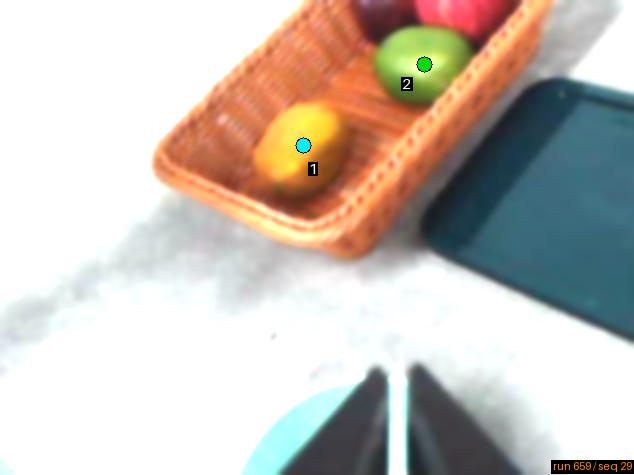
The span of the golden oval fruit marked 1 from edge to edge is 56 millimetres.
